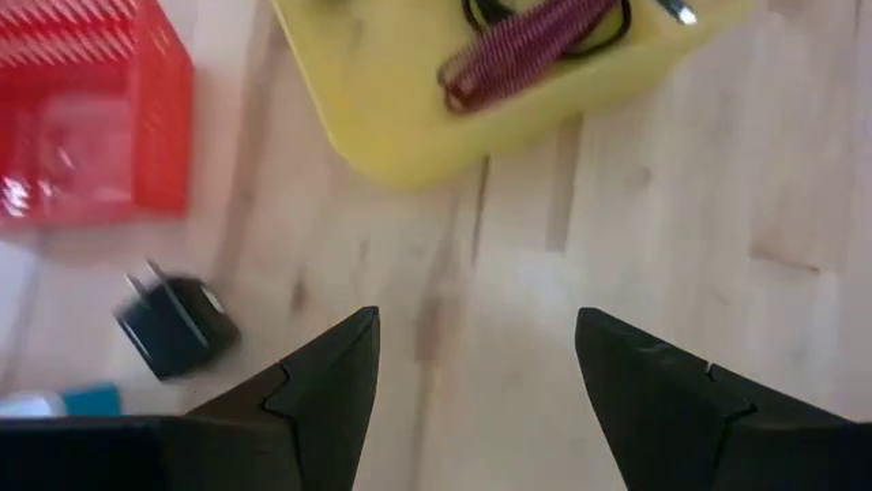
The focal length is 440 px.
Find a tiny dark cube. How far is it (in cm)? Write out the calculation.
Location: (179, 328)
Edge pixels: (145, 281), (206, 365)
Size in the image = √((206 - 145)² + (365 - 281)²) = 104 px
True size ≈ 4.7 cm
Depth = focal length × true size / size in the image = 440 × 4.7 / 104 = 19.9 cm
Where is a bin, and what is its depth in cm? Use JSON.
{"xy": [410, 124], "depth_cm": 23.8}
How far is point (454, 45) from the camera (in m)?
0.24
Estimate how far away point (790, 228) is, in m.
0.22
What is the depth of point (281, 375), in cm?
6.9
